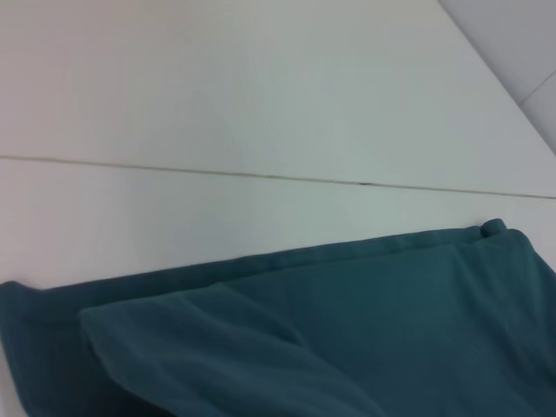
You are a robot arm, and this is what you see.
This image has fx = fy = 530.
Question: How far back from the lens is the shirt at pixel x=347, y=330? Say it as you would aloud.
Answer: Thirty-seven centimetres

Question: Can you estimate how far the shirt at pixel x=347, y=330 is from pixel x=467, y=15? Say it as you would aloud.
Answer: Seventy-eight centimetres

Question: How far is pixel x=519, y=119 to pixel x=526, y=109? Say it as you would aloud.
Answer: Five centimetres

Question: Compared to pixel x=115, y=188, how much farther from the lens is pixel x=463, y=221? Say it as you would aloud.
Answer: Twenty centimetres

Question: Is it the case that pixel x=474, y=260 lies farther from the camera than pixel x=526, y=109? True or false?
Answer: False

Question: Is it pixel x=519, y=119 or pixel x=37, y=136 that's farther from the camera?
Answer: Pixel x=519, y=119

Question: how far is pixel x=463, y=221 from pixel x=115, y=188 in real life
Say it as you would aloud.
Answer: Thirty-six centimetres

